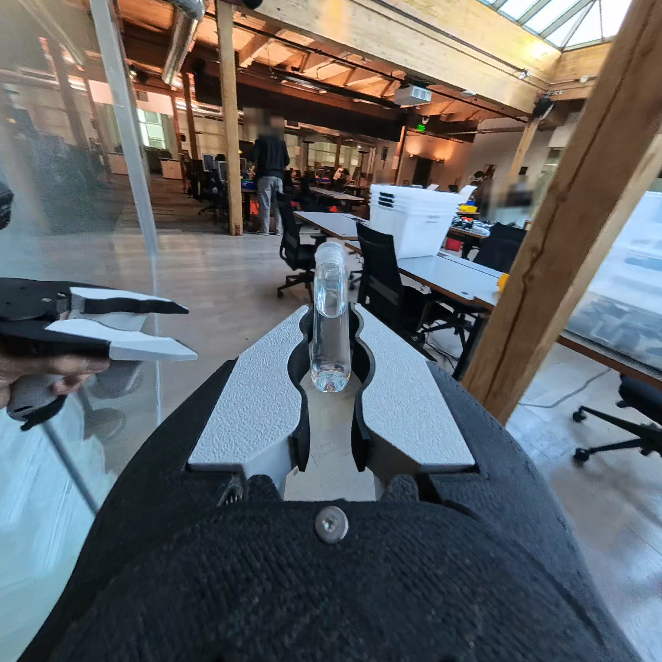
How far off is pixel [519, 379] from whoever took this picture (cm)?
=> about 102.4 centimetres
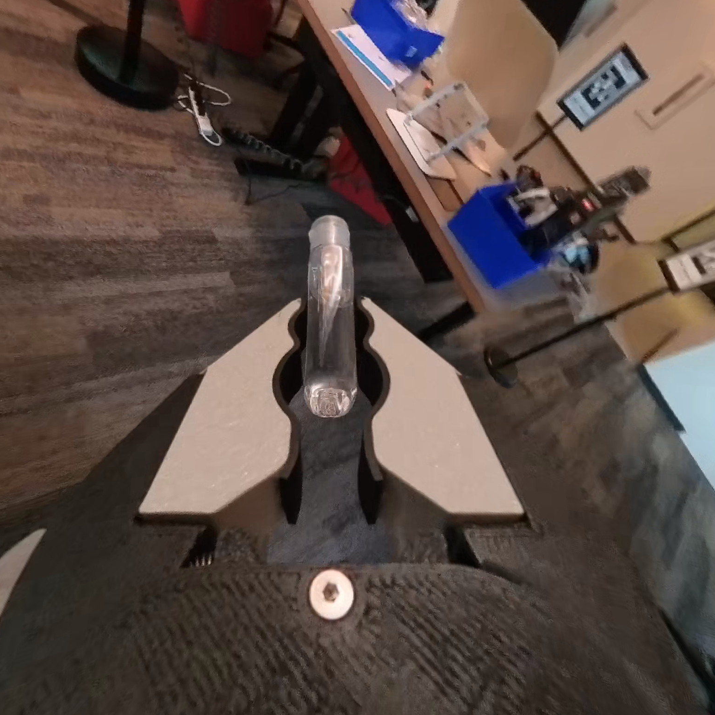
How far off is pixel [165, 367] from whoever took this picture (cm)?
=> about 108.3 centimetres
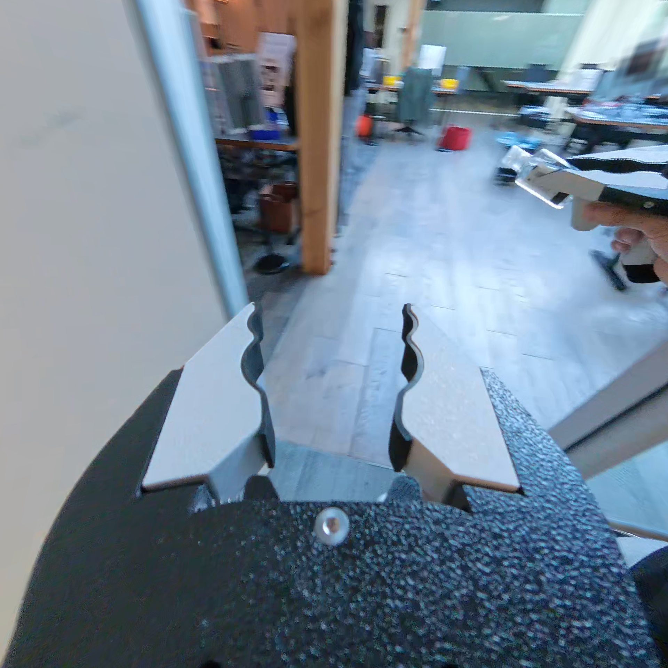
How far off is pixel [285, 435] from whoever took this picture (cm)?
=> about 119.2 centimetres
